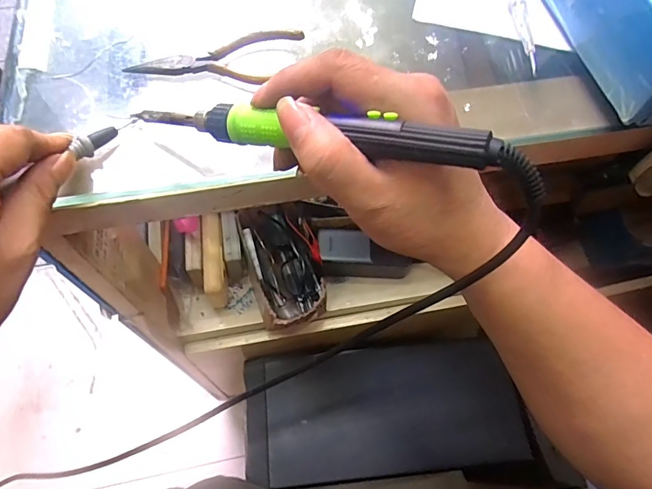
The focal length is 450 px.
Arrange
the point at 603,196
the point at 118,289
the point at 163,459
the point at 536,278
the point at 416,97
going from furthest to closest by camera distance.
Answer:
1. the point at 163,459
2. the point at 603,196
3. the point at 118,289
4. the point at 536,278
5. the point at 416,97

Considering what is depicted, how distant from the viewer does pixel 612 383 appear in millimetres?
259

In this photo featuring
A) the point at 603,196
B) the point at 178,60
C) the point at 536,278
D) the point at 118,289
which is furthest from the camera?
the point at 603,196

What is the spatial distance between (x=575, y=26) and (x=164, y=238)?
0.50 m

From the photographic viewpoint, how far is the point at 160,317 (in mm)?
542

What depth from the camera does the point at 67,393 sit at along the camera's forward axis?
1065mm

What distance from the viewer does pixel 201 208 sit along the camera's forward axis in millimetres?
306

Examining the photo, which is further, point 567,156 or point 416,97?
point 567,156

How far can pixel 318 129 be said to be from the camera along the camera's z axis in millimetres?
200

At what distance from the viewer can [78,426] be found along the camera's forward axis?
3.361 ft

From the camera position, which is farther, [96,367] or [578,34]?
[96,367]

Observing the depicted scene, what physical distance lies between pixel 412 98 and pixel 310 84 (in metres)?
0.05

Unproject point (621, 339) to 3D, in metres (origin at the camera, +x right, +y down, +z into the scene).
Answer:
(0.173, 0.056, 0.263)

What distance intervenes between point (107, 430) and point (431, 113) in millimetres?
1088

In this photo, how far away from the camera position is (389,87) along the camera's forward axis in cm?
20.6

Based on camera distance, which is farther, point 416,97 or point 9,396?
point 9,396

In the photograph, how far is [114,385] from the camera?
3.491 ft

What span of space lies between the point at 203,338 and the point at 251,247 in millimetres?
144

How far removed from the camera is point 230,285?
62.5cm

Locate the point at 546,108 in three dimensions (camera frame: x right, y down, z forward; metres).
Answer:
(0.163, -0.101, 0.331)

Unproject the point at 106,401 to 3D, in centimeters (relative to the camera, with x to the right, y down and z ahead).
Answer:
(-51.4, 36.8, 104.7)

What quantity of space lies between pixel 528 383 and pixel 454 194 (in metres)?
0.15

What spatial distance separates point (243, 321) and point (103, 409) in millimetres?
654
